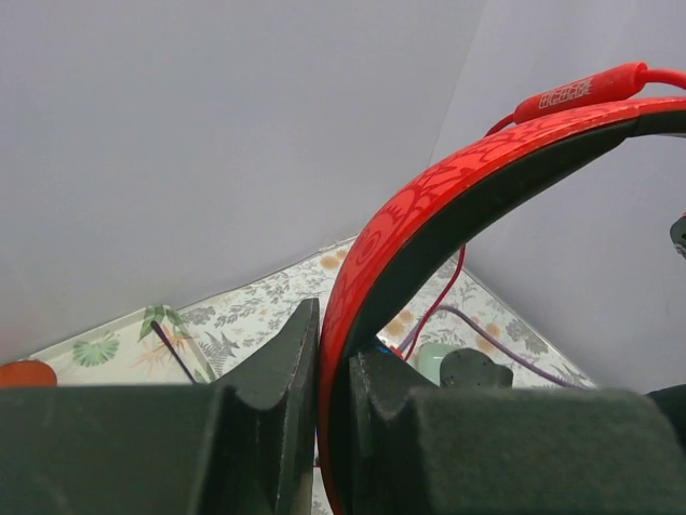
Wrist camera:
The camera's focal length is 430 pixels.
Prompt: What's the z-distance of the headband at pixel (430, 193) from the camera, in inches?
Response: 4 inches.

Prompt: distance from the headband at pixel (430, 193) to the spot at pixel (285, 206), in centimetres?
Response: 73 centimetres.

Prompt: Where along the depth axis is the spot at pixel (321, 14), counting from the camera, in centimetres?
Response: 60 centimetres.

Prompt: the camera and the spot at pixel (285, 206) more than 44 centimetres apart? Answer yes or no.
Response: Yes.

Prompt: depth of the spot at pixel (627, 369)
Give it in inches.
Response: 31 inches.

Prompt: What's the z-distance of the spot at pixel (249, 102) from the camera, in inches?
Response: 24 inches.

